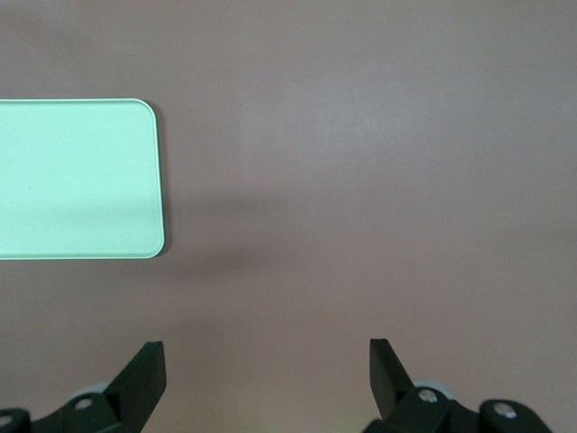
Next, the distance between the spot at [485, 44] and the spot at [149, 262]. Answer in inches. Format: JSON
Answer:
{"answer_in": 26.2}
Checking: how far is the rectangular light-green tray at [76, 179] from my camera right now (inches)? Format: JSON
Answer:
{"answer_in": 23.0}
What's the camera-distance offset of the spot at [315, 294] beyond the spot at [130, 377] (inches)? Format: JSON
Answer:
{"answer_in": 19.9}
